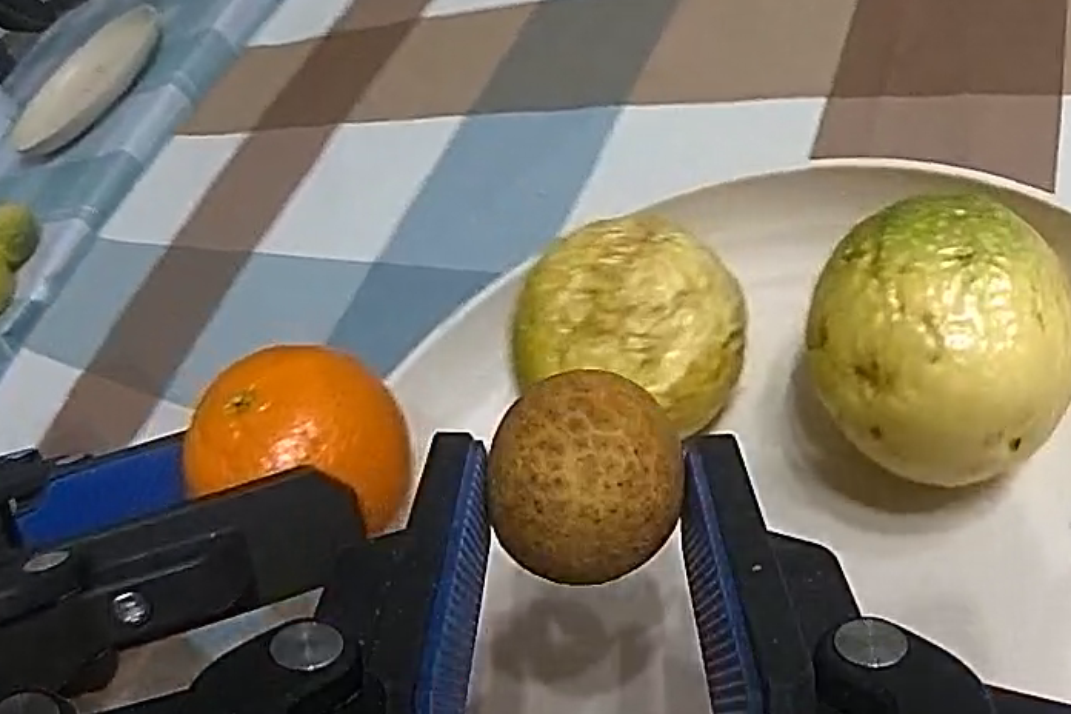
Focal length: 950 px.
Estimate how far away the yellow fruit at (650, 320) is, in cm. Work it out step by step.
Real span ~ 4.4 cm
Edges: (524, 283), (744, 348)
Span in pixels = sqrt((744 - 524)**2 + (348 - 283)**2) = 229 px
Depth = focal length * real span / span in pixels = 950 * 4.4 / 229 = 18.3 cm
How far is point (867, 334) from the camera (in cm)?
14.3
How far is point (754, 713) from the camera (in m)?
0.065
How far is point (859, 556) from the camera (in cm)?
16.3
